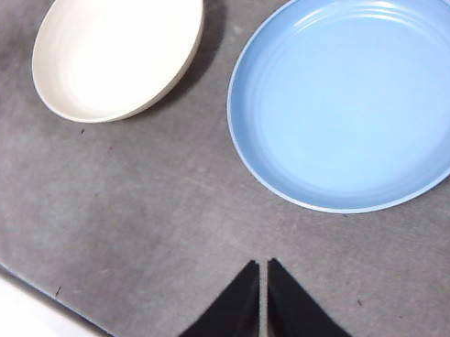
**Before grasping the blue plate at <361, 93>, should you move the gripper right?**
Yes

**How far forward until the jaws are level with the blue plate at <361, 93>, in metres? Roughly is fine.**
0.23 metres more.

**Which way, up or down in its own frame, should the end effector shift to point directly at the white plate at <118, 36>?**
Move up.

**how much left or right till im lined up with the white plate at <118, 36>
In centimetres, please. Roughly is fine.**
Close to 15 centimetres left.

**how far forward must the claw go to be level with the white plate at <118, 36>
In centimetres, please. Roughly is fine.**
Approximately 36 centimetres.

